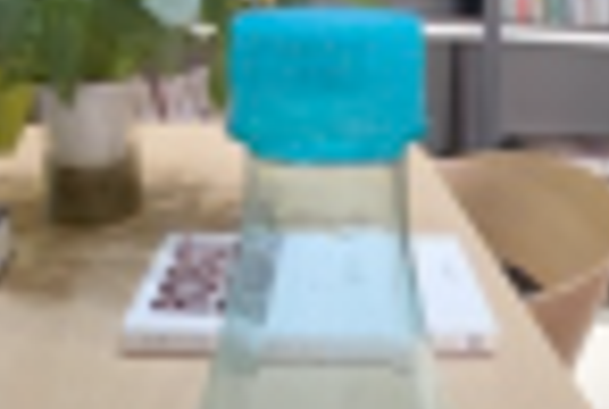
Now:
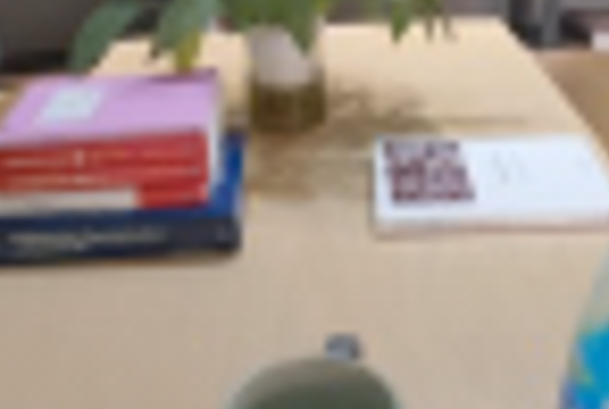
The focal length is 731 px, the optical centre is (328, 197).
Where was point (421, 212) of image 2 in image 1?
[182, 324]
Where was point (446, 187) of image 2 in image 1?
[237, 293]
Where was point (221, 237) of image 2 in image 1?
out of view
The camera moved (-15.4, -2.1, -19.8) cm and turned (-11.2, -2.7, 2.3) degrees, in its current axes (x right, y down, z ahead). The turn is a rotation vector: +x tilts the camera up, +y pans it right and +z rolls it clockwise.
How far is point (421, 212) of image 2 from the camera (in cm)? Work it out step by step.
Match in image 1: (182, 324)
Lens distortion: small
With the camera's turn undone = (182, 324) rotated by (11.2, 2.7, -2.3) degrees = (222, 184)
Disparity in x = 222 − 421 = -199 px
Pixels from centre = 222 − 328 = -106 px
Depth = (focal length × move right − pixels from centre × move ahead) ÷ disparity = (731 × (-15.4) − (-106) × (-19.8)) ÷ (-199) = (-11257.4 − 2098.8) ÷ (-199) = -13356.2 ÷ (-199) = 67.1 cm
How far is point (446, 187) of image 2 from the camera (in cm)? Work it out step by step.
Match in image 1: (237, 293)
Lens distortion: small
With the camera's turn undone = (237, 293) rotated by (11.2, 2.7, -2.3) degrees = (273, 152)
Disparity in x = 273 − 446 = -173 px
Pixels from centre = 273 − 328 = -55 px
Depth = (focal length × move right − pixels from centre × move ahead) ÷ disparity = (731 × (-15.4) − (-55) × (-19.8)) ÷ (-173) = (-11257.4 − 1089) ÷ (-173) = -12346.4 ÷ (-173) = 71.4 cm
